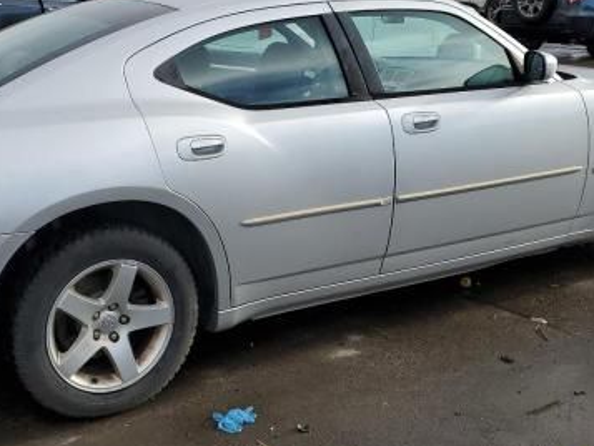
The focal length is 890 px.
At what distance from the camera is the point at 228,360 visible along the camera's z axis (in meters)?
3.89

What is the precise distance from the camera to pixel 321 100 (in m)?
3.70

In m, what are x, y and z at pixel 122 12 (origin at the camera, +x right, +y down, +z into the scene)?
(-0.75, -0.91, 3.74)

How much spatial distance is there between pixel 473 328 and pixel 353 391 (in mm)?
885

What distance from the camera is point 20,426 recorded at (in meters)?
3.29

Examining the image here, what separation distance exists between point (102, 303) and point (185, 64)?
987mm

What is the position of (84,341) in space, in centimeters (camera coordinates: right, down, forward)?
(-78, 44, 322)

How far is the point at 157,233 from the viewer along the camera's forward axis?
333 cm

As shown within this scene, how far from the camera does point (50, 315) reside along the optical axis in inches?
122

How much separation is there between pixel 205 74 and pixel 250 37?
0.93 feet

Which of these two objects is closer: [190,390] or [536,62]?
[190,390]

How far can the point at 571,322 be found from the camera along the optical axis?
14.2ft

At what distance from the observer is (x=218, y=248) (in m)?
3.40

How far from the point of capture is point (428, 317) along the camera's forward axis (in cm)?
439

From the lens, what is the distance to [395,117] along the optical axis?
381 centimetres

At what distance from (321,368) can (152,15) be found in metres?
1.65

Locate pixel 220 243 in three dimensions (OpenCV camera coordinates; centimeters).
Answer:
(-29, 8, 339)

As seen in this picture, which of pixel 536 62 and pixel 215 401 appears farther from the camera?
pixel 536 62

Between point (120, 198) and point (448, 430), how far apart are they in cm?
146

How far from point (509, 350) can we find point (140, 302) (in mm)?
1674
